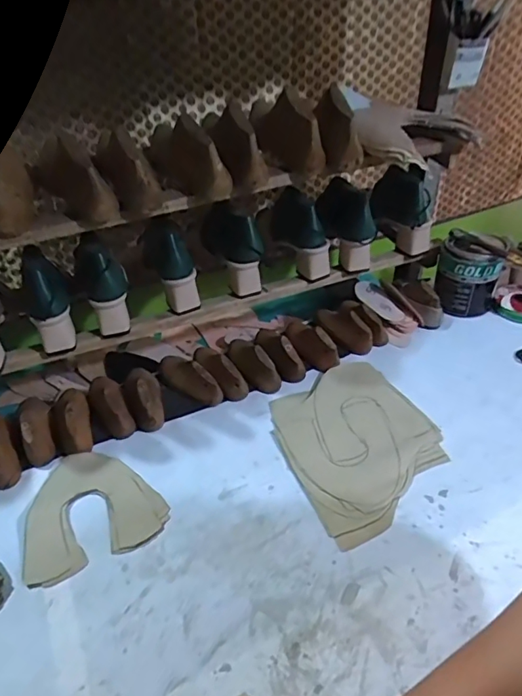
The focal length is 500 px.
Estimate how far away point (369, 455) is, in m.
0.721
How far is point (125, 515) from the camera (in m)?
0.652
